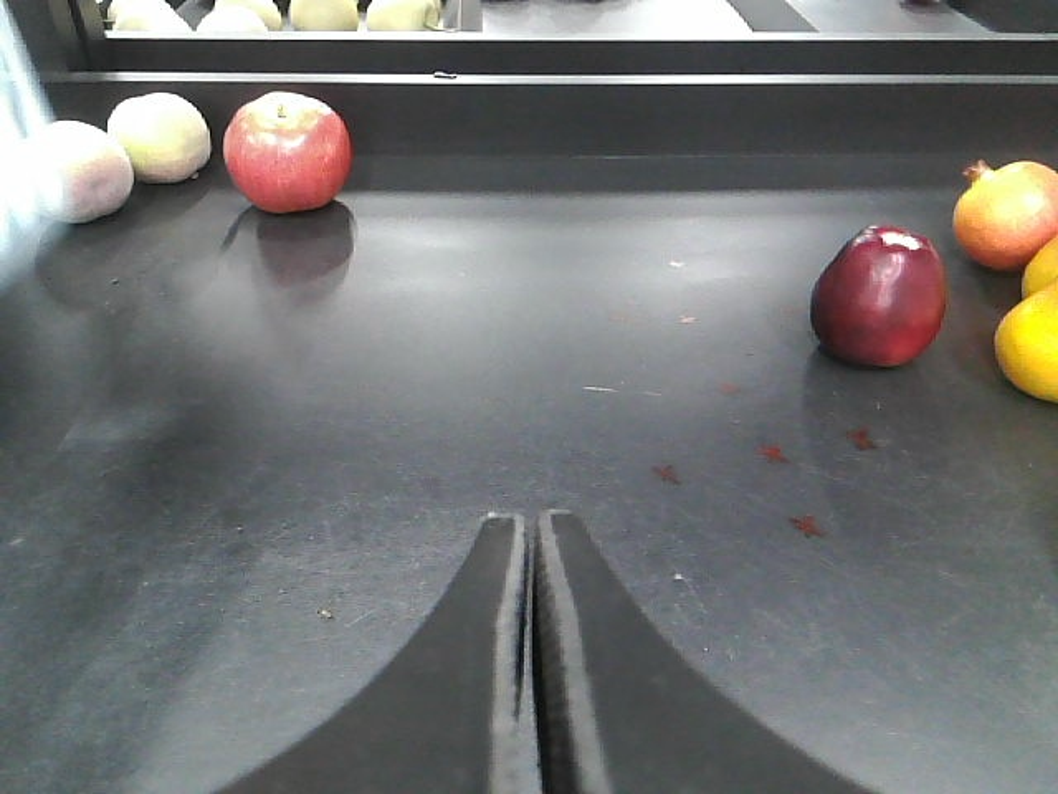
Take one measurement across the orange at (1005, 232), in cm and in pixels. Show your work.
Real size: about 7.5 cm
Edge pixels: (1005, 166), (1005, 270)
Size in pixels = 270 - 166 = 104 px
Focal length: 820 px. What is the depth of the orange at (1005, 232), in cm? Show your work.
Depth = focal length * real size / size in pixels = 820 * 7.5 / 104 = 59.1 cm
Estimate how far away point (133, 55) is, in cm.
84.1
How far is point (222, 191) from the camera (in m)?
0.738
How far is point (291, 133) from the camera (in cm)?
65.9
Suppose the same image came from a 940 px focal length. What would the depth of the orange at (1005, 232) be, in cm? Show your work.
Depth = focal length * real size / size in pixels = 940 * 7.5 / 104 = 67.8 cm
